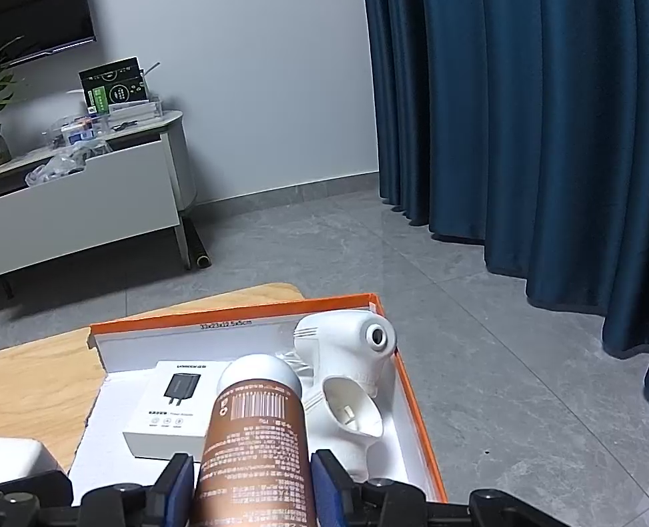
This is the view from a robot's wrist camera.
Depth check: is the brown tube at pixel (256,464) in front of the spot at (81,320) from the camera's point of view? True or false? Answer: true
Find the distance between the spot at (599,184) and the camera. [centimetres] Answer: That's 96.0 centimetres.
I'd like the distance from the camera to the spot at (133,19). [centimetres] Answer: Approximately 139.7 centimetres.
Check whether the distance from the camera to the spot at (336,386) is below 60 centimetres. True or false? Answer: true
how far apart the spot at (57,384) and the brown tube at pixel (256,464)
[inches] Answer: It comes to 13.1 inches.
